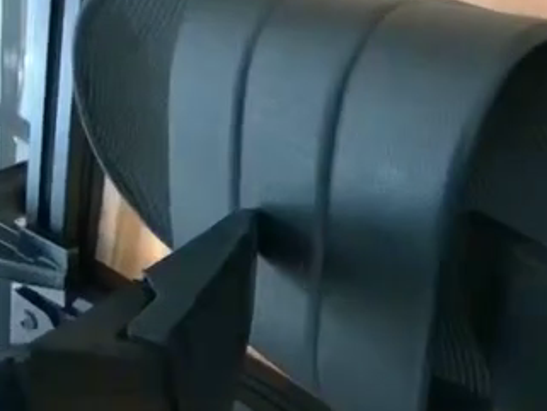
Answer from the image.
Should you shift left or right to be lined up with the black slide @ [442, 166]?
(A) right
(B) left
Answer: (A) right
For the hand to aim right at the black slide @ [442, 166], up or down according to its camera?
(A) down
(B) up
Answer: (B) up
